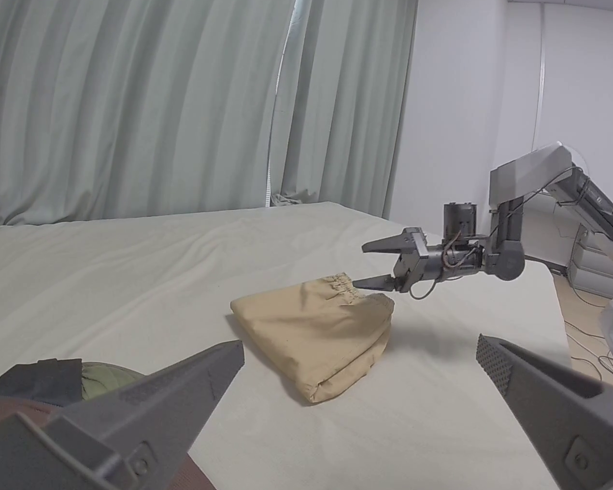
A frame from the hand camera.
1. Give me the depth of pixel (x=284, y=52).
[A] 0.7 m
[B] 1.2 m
[B]
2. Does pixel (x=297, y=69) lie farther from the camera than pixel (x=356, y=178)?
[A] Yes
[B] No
[B]
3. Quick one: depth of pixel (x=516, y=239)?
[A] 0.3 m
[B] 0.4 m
[A]
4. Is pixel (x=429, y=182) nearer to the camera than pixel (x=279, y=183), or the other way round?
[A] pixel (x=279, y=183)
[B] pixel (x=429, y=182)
[A]
